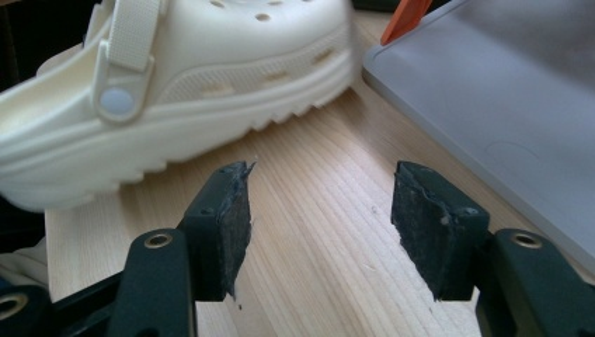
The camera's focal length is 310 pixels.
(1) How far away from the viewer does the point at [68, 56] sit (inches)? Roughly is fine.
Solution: 15
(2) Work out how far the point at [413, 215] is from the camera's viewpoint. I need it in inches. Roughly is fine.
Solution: 3
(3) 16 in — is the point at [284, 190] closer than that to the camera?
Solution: Yes
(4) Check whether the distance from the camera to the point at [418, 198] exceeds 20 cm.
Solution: No
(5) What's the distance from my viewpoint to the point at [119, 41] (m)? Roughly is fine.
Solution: 0.16
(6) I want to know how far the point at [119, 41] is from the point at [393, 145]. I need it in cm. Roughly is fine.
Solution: 19
